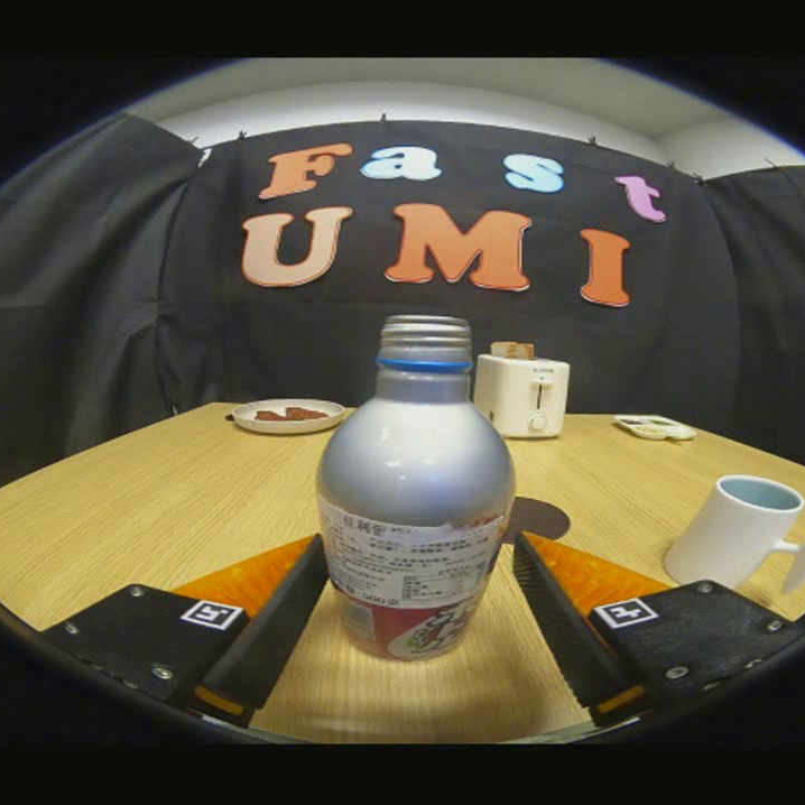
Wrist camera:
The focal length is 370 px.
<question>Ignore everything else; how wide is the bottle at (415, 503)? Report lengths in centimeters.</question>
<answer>approximately 6.0 cm</answer>
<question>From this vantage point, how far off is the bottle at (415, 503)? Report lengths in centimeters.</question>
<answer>approximately 9.6 cm</answer>
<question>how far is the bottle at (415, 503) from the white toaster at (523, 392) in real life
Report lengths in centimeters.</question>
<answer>approximately 46.8 cm</answer>
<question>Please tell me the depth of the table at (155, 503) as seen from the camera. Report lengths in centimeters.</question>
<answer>approximately 25.3 cm</answer>
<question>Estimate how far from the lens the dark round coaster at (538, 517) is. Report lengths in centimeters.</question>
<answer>approximately 28.0 cm</answer>
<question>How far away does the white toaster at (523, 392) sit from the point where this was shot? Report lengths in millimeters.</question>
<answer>approximately 527 mm</answer>
